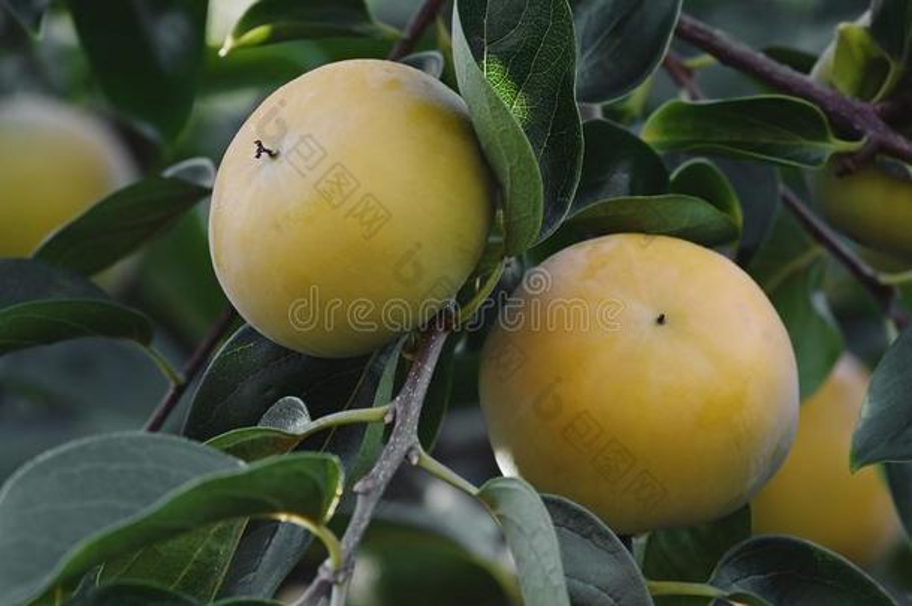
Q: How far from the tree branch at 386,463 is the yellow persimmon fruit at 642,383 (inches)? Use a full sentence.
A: The segment joining the yellow persimmon fruit at 642,383 and the tree branch at 386,463 has a length of 2.6 in.
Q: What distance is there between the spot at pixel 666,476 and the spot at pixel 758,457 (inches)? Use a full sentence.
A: A string stretched from the spot at pixel 666,476 to the spot at pixel 758,457 would measure 1.0 in.
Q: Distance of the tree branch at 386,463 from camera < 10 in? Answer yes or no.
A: no
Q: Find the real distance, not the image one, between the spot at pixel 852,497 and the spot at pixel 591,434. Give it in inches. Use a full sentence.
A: The distance separating the spot at pixel 852,497 and the spot at pixel 591,434 is roughly 10.6 in.
